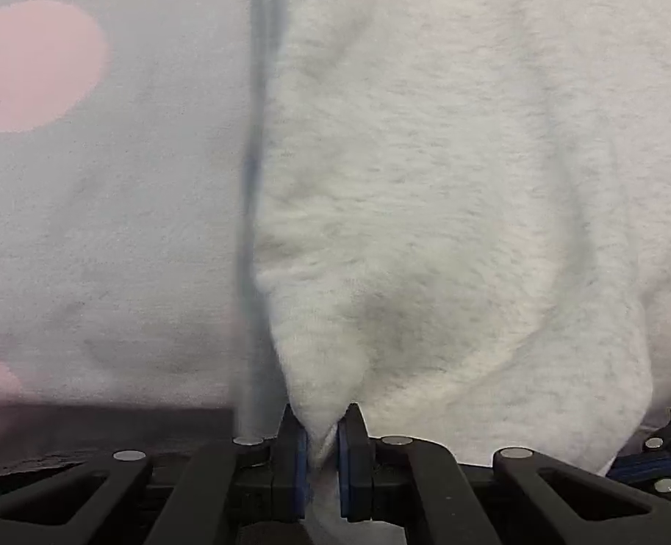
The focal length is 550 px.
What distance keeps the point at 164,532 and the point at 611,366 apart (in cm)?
13.7

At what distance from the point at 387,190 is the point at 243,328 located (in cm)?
6.0

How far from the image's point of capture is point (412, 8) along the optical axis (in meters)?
0.194

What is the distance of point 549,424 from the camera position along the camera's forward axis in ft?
0.461

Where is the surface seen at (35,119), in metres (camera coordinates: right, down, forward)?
(-0.099, -0.052, 0.158)

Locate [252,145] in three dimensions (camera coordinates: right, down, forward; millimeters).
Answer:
(-28, -43, 181)

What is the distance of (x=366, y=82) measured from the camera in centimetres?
17.7

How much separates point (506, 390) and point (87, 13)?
194 millimetres

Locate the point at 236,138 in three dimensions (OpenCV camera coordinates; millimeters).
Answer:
(-33, -45, 180)

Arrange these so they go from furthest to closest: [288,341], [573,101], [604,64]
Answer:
[604,64] → [573,101] → [288,341]

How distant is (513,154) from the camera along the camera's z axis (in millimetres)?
185

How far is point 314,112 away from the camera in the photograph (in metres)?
0.164

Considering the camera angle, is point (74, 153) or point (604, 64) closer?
point (74, 153)

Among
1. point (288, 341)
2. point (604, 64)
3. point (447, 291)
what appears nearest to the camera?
point (288, 341)

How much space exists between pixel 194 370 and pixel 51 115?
9.7 cm

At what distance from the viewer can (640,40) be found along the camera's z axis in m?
0.280

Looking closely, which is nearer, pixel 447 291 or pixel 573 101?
pixel 447 291

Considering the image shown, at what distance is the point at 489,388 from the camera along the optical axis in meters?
0.148

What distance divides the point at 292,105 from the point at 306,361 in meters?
0.078

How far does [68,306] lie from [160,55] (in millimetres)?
95

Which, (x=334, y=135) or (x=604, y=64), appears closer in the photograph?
(x=334, y=135)

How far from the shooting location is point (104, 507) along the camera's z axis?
71mm

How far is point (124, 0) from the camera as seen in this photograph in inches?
7.18
